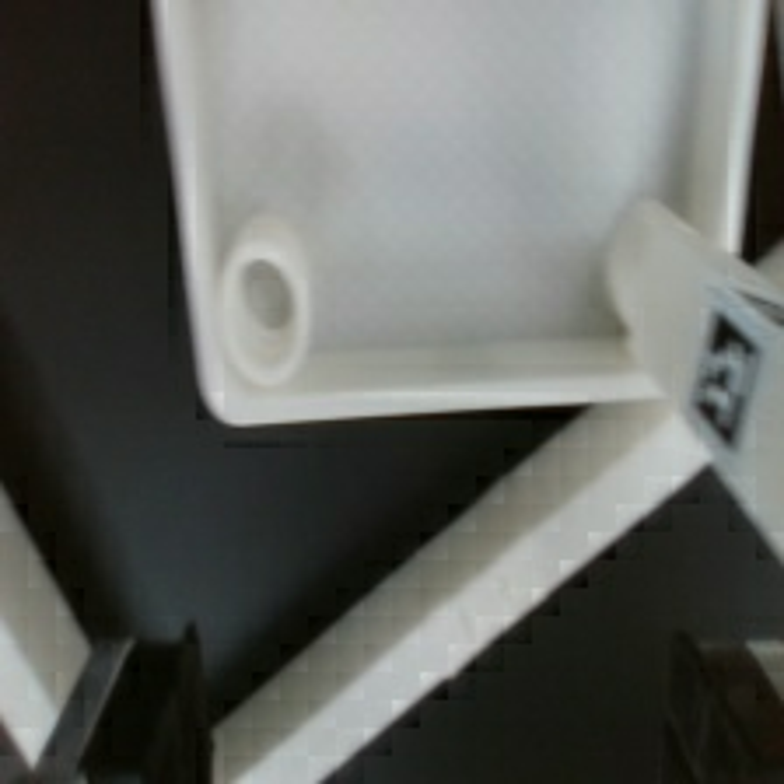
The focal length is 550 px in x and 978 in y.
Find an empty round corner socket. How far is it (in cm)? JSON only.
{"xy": [264, 309], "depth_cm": 23.1}
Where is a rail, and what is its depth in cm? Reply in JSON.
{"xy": [491, 579], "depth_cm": 24.7}
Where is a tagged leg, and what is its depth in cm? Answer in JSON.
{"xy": [719, 334], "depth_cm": 17.6}
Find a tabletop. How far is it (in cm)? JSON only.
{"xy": [369, 526], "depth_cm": 26.9}
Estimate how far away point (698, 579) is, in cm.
29.6
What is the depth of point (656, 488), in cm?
24.4
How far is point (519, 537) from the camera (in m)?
0.25
